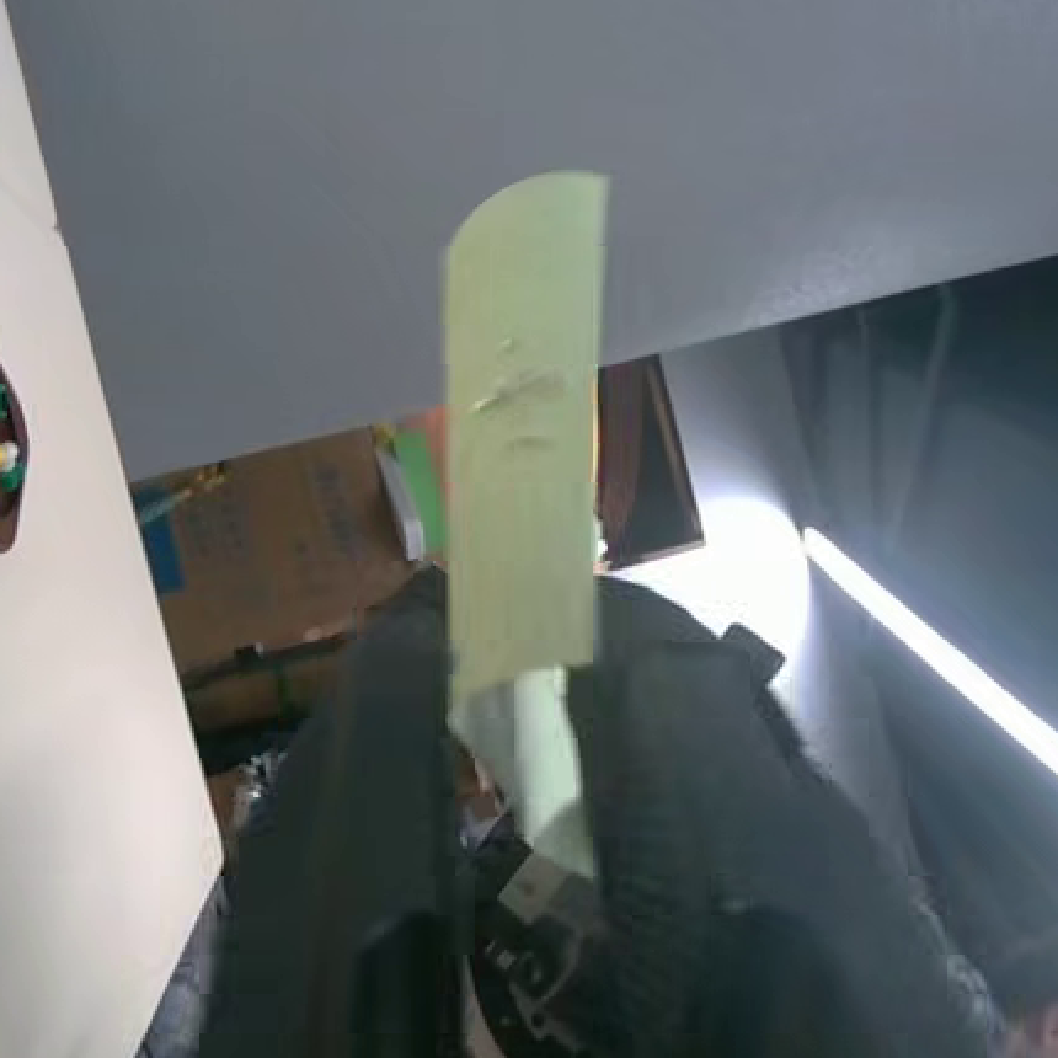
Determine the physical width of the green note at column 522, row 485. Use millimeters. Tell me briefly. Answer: About 13mm, judging by the image.
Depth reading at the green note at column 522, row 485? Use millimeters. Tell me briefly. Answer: Roughly 78mm.
